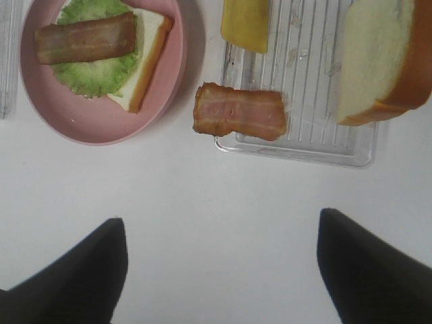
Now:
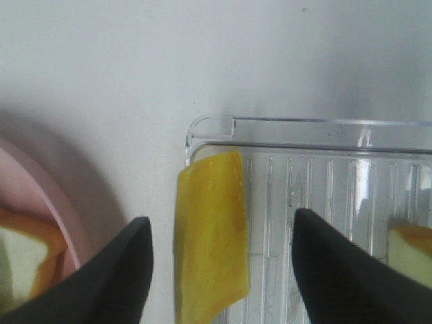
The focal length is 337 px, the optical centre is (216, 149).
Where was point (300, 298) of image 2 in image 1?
[295, 56]
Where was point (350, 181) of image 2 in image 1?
out of view
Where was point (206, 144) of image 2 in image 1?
out of view
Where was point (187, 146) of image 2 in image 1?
out of view
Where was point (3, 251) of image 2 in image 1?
[141, 20]
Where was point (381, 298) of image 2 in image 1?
on the gripper
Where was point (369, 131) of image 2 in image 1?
out of view
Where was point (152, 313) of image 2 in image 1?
[212, 69]
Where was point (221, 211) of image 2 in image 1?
out of view
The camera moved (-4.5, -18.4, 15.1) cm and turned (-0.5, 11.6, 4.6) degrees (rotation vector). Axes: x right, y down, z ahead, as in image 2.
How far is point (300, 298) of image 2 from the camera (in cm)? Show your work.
In image 1: (295, 56)
Lens distortion: small
Corrected for the turn = (295, 56) rotated by (0.5, -11.6, -4.6) degrees = (218, 52)
Disparity in y = 52 - 298 = -246 px
Pixels from centre = 52 - 149 = -97 px
Depth = (focal length * move down - pixels from centre * move ahead) / disparity = (337 * (-18.4) - (-97) * 15.1) / (-246) = (-6200.8 - (-1464.7)) / (-246) = -4736.1 / (-246) = 19.3 cm
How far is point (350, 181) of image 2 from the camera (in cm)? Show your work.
In image 1: out of view, so can't triangulate
Depth ≈ 18.9 cm
